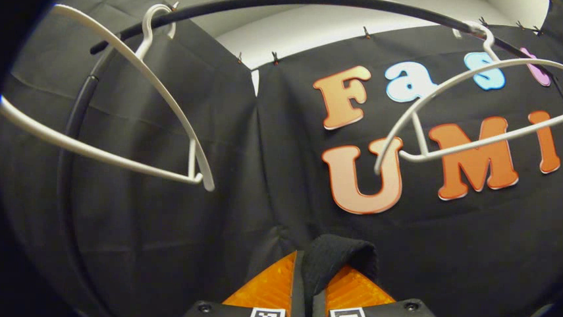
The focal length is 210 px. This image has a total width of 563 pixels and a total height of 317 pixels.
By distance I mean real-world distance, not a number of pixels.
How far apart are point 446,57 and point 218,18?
1756 millimetres

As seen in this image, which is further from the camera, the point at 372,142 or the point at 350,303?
the point at 372,142

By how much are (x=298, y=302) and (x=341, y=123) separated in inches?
31.92

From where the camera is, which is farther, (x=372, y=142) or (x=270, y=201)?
(x=270, y=201)

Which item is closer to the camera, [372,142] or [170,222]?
[170,222]

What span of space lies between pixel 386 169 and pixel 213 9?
736 mm

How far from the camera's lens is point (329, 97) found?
854 mm

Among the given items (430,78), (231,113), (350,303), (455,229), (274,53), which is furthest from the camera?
(274,53)

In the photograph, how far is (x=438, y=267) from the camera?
0.513m

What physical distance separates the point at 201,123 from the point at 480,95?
3.597 feet

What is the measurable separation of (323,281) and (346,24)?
1328mm

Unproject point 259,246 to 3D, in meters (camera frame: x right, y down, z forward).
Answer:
(-0.093, 0.389, 0.755)

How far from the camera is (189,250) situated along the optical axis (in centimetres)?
54.0

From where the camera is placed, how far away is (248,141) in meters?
0.937

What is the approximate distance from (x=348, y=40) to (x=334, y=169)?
723 millimetres

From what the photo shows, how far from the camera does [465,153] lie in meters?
0.536

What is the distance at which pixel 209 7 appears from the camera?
160 mm

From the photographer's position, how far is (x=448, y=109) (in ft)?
1.927

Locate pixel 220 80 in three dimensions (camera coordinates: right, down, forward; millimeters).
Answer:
(-289, -400, 875)

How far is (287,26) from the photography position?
116.0 centimetres

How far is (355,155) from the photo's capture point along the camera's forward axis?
760 mm

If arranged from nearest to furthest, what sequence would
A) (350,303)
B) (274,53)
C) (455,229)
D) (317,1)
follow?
(350,303) < (317,1) < (455,229) < (274,53)

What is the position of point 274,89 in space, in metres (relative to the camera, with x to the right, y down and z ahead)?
(-0.040, -0.395, 1.014)
